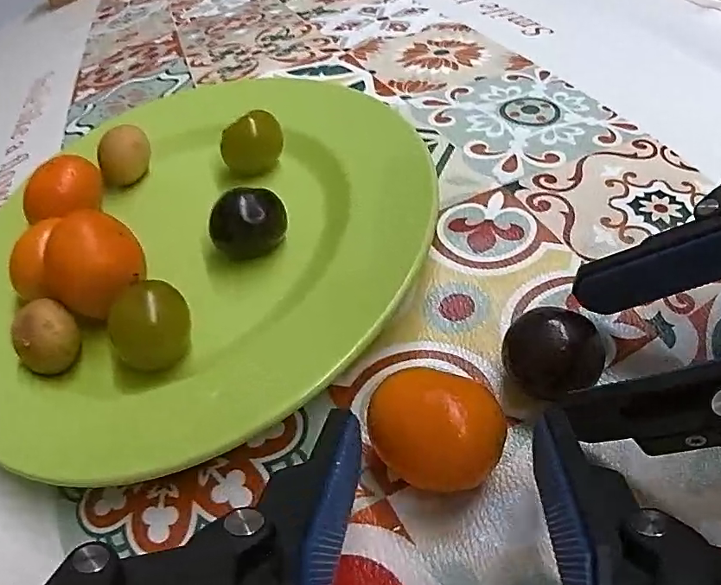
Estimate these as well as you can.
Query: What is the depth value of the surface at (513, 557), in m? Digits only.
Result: 0.118
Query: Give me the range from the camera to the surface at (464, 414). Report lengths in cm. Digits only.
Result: 12.0
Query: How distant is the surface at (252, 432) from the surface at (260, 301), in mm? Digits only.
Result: 61
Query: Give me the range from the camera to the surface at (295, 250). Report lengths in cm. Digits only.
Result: 19.6
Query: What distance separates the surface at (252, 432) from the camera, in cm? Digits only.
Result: 13.0
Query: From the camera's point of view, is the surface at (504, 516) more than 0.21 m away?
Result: no
